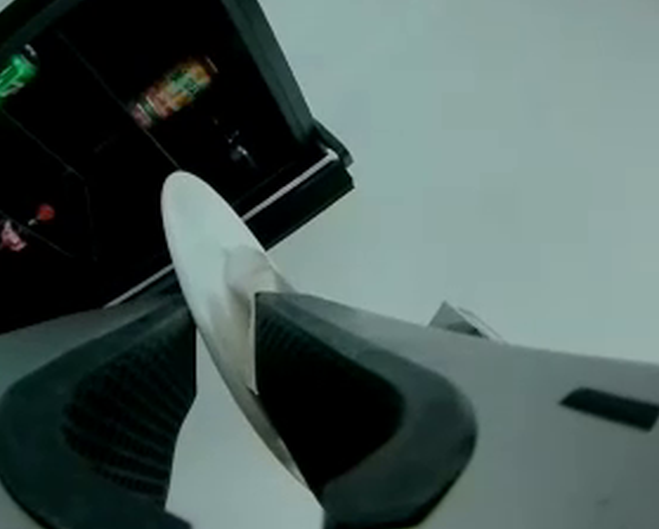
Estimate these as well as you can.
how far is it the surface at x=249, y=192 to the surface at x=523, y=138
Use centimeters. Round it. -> Approx. 72 cm.
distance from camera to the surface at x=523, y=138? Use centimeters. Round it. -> Approx. 83 cm.
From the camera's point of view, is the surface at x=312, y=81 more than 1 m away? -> No.
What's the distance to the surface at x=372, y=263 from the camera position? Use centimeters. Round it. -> Approx. 82 cm.
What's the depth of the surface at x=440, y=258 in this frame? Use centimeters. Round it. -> Approx. 82 cm.
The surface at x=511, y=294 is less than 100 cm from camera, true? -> Yes.
